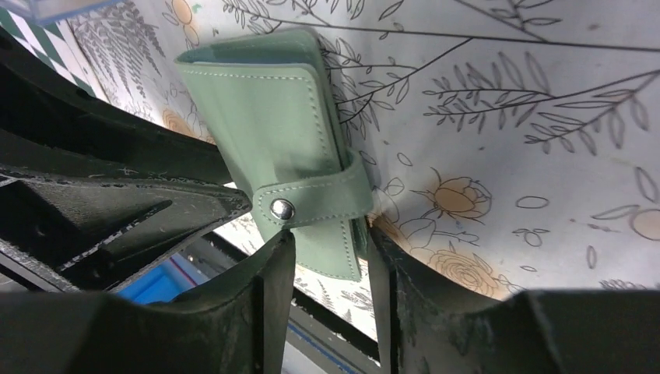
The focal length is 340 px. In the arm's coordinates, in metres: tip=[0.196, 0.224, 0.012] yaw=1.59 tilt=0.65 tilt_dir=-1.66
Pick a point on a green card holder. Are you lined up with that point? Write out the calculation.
Green card holder: pixel (255, 81)
Where the gripper would land if lowered straight down: (331, 232)
Offset right in the picture ≈ -0.028 m
Offset up in the picture ≈ 0.066 m
Picture right, in the arm's axes = (cos(yaw), sin(yaw)) = (cos(1.59), sin(1.59)) = (-0.019, 1.000)
Picture up, in the arm's axes = (-sin(yaw), cos(yaw)) = (-1.000, -0.019)
Move = offset right × picture right + offset up × picture up = -0.028 × (-0.019, 1.000) + 0.066 × (-1.000, -0.019) = (-0.065, -0.029) m
New position = tip + move = (0.196, 0.224) + (-0.065, -0.029) = (0.131, 0.195) m
Length of the move = √((-0.065)² + (-0.029)²) = 0.071 m
Lined up (within 0.02 m)? 0.071 ≥ 0.02, so no
